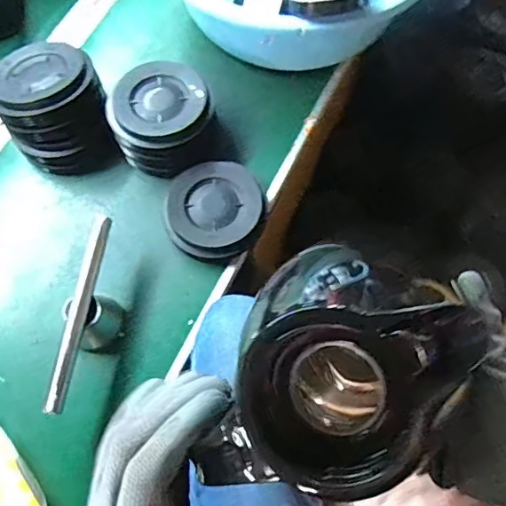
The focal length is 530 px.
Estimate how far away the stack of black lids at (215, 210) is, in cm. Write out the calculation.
Opposite edges: (164, 209), (264, 209)
True span across the view ≈ 11.8 cm
Apparent span = 264 - 164 = 100 px
Depth = focal length · true span / apparent span = 530 · 11.8 / 100 = 62.5 cm
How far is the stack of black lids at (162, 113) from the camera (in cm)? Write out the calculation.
Opposite edges: (162, 60), (162, 177)
True span across the view ≈ 14.2 cm
Apparent span = 177 - 60 = 117 px
Depth = focal length · true span / apparent span = 530 · 14.2 / 117 = 64.3 cm
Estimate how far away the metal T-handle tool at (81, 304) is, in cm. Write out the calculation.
Opposite edges: (104, 216), (51, 414)
True span across the view ≈ 21.5 cm
Apparent span = √((104 - 51)² + (414 - 216)²) = 205 px
Depth = focal length · true span / apparent span = 530 · 21.5 / 205 = 55.6 cm
